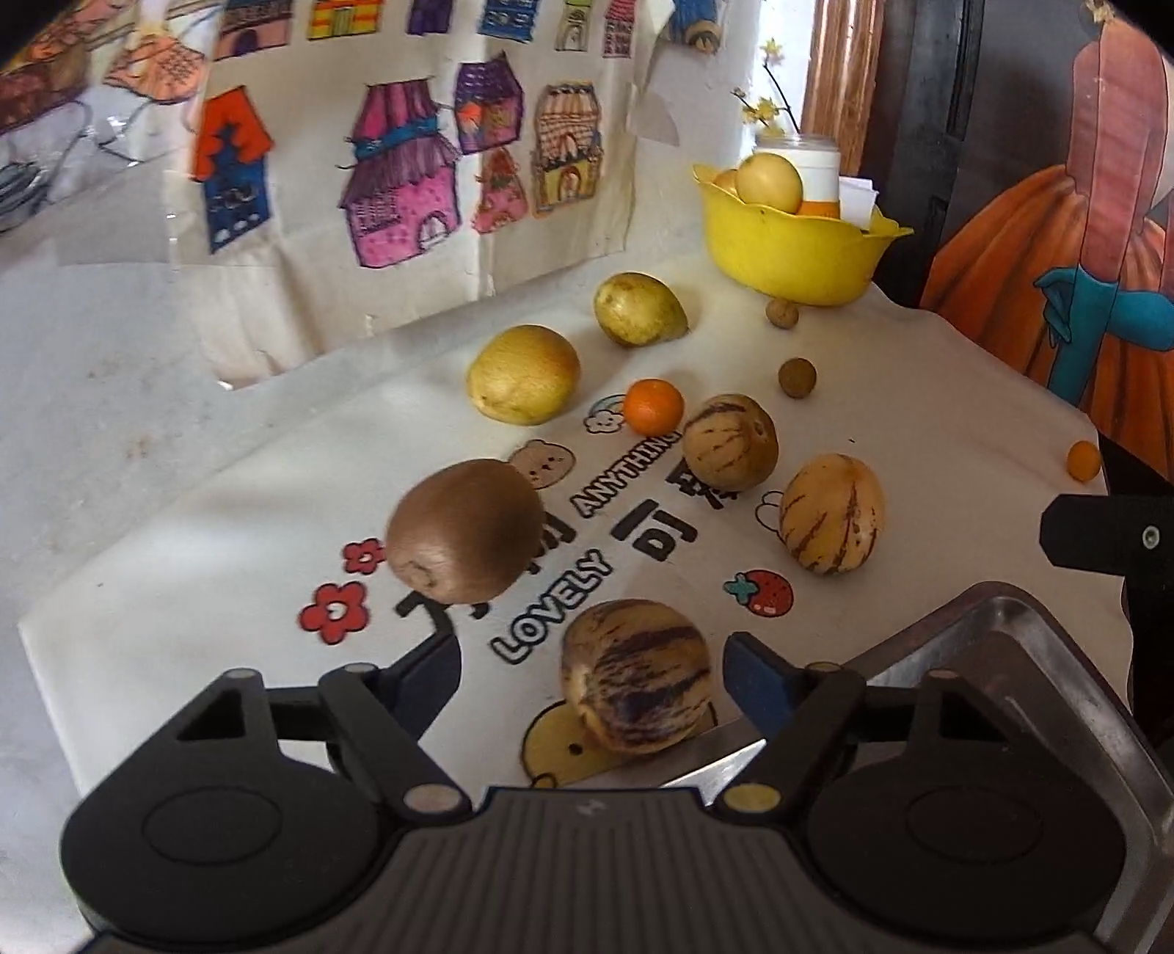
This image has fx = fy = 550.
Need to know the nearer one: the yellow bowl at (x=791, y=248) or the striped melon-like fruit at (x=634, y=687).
striped melon-like fruit
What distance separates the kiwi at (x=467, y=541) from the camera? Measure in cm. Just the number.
18.8
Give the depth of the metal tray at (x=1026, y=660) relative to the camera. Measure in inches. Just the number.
7.7
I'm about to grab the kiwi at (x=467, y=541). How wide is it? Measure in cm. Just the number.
6.1
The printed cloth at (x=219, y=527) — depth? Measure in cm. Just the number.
22.6
